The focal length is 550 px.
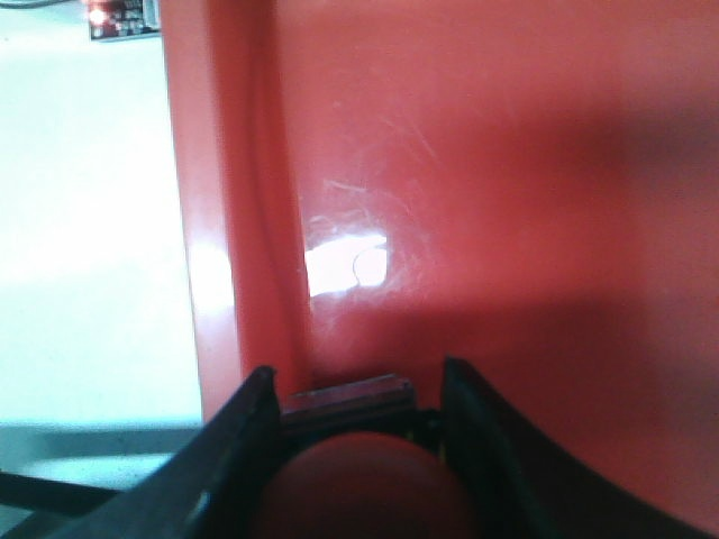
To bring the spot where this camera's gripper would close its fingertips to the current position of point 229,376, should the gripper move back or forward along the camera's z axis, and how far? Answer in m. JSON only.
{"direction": "forward", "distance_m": 0.032}

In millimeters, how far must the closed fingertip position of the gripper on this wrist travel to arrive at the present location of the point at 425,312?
59

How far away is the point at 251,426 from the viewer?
0.09m

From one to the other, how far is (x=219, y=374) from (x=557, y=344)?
0.323 feet

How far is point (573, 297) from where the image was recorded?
0.541 feet

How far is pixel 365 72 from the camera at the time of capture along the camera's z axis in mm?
169

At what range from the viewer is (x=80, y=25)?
180 millimetres

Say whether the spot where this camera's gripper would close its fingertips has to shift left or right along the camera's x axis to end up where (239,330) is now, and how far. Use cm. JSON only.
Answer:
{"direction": "left", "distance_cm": 3.4}

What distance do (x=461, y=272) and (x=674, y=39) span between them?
0.09m

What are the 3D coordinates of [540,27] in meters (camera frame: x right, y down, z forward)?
(0.054, -0.067, 0.163)

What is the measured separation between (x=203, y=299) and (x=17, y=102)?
0.10 metres

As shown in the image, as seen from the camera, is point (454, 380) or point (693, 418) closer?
point (454, 380)

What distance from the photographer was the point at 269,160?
6.56 inches

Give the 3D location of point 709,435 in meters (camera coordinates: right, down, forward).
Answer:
(0.102, 0.052, 0.162)

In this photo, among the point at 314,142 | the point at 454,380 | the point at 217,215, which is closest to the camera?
the point at 454,380

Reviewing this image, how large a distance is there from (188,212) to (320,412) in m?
0.06

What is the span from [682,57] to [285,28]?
11.6cm

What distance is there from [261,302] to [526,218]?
8.2 centimetres

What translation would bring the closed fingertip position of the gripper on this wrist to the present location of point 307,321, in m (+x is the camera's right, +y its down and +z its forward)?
(-0.018, -0.011, 0.057)

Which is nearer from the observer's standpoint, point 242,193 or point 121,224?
point 242,193

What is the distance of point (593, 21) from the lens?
0.16m

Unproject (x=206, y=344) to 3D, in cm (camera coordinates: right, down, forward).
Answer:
(-4.0, 2.4, 14.9)

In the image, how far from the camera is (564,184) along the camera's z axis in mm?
164

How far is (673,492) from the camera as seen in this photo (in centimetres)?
16.3

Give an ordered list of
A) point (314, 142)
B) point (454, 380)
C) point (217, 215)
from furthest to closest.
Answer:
point (314, 142), point (217, 215), point (454, 380)

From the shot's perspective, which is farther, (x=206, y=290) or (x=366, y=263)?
(x=366, y=263)

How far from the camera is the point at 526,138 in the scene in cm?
16.5
